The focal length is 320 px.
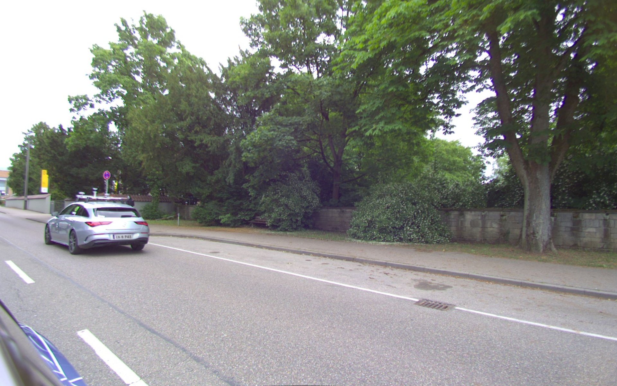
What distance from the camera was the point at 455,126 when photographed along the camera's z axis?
43.2 ft

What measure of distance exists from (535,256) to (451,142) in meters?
58.7

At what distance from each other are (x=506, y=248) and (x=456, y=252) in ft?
6.76

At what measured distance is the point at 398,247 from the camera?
11.3 metres

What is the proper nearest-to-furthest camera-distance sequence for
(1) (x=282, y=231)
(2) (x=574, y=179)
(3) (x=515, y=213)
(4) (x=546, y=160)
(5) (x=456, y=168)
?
(4) (x=546, y=160) → (2) (x=574, y=179) → (3) (x=515, y=213) → (1) (x=282, y=231) → (5) (x=456, y=168)

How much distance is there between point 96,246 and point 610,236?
1486cm

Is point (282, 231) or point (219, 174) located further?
point (219, 174)

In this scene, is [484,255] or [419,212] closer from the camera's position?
[484,255]

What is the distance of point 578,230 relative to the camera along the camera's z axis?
1076cm

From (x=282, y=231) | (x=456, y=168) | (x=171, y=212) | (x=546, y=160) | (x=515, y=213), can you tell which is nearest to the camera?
(x=546, y=160)

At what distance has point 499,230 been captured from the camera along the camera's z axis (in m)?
12.3

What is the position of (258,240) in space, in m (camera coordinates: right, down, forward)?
(-1.91, 1.97, 13.51)

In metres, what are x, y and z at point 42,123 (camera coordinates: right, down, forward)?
(-42.72, -10.96, 52.44)

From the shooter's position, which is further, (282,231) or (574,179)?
(282,231)

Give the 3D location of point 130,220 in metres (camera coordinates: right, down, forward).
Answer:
(-4.26, 0.68, 7.87)

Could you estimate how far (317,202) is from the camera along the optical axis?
16485 millimetres

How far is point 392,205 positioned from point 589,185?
671 centimetres

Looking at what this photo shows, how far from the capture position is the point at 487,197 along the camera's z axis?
524 inches

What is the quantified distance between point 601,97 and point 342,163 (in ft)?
37.2

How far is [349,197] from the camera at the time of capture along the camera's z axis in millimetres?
17247

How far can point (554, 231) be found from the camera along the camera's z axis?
9945mm

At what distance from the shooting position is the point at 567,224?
10.9 metres

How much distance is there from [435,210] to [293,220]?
6739 mm
